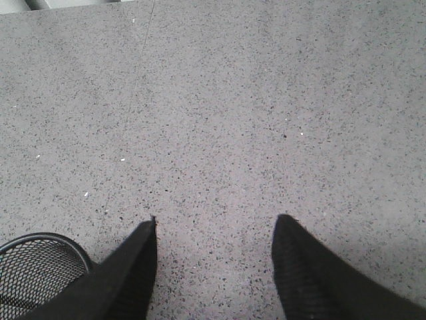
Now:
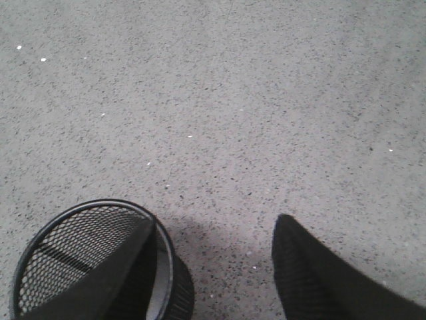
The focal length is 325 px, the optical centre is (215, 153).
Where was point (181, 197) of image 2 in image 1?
[121, 218]
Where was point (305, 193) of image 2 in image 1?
[232, 189]
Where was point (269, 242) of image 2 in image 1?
[206, 240]
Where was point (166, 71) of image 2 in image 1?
[93, 102]
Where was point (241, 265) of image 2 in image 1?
[183, 268]
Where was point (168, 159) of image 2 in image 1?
[105, 185]
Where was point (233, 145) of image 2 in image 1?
[163, 158]
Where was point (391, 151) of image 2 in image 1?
[302, 134]
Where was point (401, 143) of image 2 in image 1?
[309, 125]
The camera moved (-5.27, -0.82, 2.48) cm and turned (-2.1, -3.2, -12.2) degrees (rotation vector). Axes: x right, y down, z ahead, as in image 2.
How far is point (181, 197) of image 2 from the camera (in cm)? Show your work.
Match in image 1: (121, 218)
Lens distortion: small
Corrected for the turn = (121, 218) rotated by (2.1, 3.2, 12.2) degrees = (131, 186)
Shift in x = 131 - 181 = -50 px
Pixels from centre = 131 - 215 = -84 px
Depth = (focal length * move right - pixels from centre * move ahead) / shift = (325 * (-5.27) - (-84) * 2.48) / (-50) = (-1712.75 - (-208.32)) / (-50) = -1504.43 / (-50) = 30.1 cm
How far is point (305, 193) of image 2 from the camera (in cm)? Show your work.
Match in image 1: (232, 189)
Lens distortion: small
Corrected for the turn = (232, 189) rotated by (2.1, 3.2, 12.2) degrees = (243, 182)
Shift in x = 243 - 305 = -62 px
Pixels from centre = 243 - 215 = 28 px
Depth = (focal length * move right - pixels from centre * move ahead) / shift = (325 * (-5.27) - 28 * 2.48) / (-62) = (-1712.75 - 69.44) / (-62) = -1782.19 / (-62) = 28.7 cm
